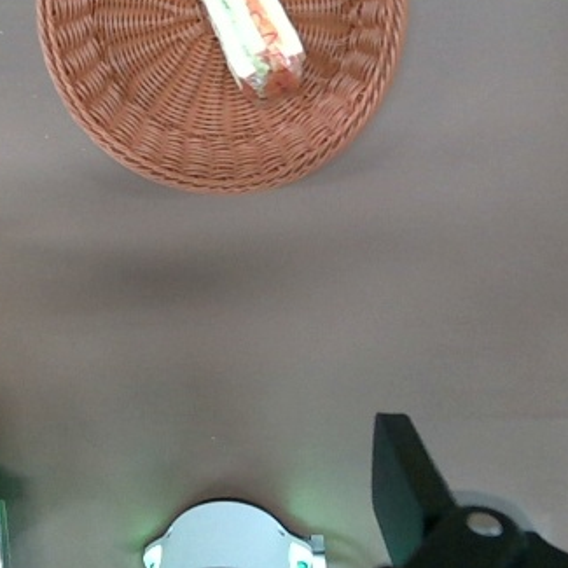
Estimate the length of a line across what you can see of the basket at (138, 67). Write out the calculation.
Actual size ~ 29.2 cm
Edges: (37, 0), (406, 0)
Size in pixels = 406 - 37 = 369 px
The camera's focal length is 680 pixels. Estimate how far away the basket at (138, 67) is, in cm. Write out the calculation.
Depth = focal length * actual size / size in pixels = 680 * 29.2 / 369 = 53.8 cm
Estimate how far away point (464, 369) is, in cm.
67.2
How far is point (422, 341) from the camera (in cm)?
66.6
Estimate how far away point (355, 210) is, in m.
0.631
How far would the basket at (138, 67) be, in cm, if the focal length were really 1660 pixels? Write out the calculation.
Depth = focal length * actual size / size in pixels = 1660 * 29.2 / 369 = 131.4 cm
